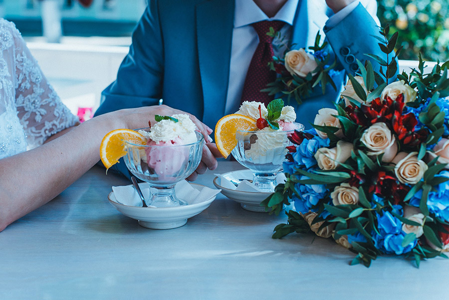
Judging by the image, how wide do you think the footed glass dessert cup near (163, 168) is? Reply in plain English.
I'd say 98 mm.
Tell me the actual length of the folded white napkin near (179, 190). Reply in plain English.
About 161 mm.
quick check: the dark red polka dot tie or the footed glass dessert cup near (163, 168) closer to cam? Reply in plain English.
It looks like the footed glass dessert cup is nearer.
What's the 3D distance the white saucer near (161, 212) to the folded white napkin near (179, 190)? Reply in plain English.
About 119 mm apart.
